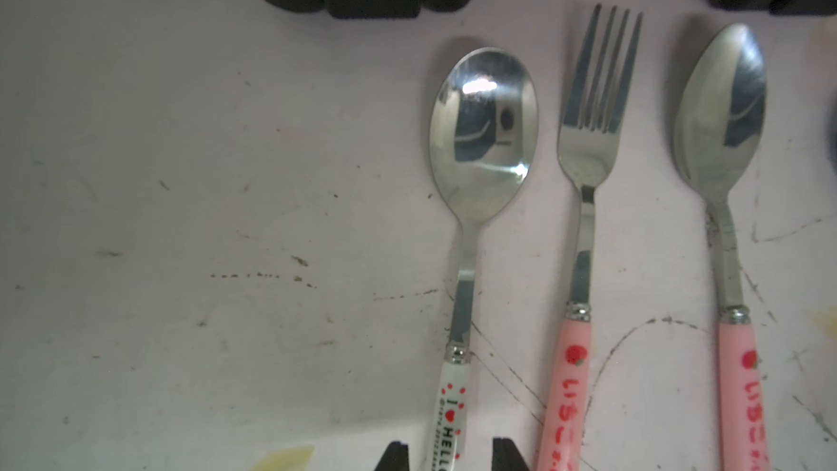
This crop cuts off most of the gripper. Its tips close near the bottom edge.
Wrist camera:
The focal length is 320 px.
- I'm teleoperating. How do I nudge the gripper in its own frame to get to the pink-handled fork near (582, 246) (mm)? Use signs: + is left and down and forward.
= [-48, -45, 48]
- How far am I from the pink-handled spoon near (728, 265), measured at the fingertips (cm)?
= 12.2
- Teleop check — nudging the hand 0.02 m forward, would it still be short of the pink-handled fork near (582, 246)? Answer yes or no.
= yes
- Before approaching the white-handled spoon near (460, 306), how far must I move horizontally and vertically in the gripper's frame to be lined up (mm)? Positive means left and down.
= [-3, -27]
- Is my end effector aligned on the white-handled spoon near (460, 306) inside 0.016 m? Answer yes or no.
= no
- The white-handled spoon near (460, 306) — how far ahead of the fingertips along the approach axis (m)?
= 0.037
